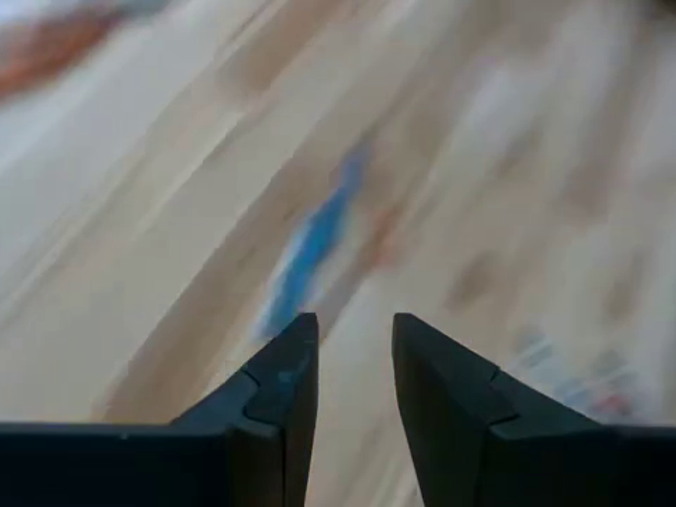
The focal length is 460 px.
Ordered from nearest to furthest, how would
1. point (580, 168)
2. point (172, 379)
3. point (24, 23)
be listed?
point (172, 379) < point (24, 23) < point (580, 168)

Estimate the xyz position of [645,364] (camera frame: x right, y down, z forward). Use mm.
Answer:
(217, 78, 329)

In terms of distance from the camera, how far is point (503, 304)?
317 millimetres

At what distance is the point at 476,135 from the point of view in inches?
14.10

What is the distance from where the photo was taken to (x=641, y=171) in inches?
15.21

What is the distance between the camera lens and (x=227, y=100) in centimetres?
31.7

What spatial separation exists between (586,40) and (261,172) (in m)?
0.33

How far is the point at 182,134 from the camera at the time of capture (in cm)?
30.1

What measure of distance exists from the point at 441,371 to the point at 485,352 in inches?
9.65

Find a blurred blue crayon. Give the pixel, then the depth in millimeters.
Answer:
(313, 257), 295 millimeters

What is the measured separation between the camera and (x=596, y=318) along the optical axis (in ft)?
1.09

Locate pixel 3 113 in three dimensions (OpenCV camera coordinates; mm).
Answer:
(-211, -89, 277)

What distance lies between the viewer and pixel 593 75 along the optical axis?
41.0 cm

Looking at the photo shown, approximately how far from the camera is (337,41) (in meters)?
0.36

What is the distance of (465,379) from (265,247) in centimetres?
22.9

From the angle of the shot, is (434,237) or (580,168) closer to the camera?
(434,237)

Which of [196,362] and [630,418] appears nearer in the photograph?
[196,362]

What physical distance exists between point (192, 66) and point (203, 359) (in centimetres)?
20.4
